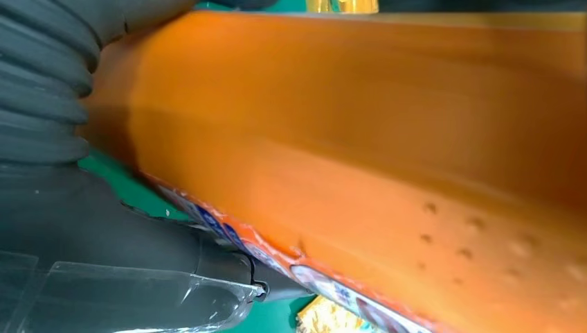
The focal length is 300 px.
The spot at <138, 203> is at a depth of 22 centimeters.
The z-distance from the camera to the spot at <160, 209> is 23 centimeters.
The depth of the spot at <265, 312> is 34 centimeters.
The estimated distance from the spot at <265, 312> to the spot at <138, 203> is 20 centimeters.
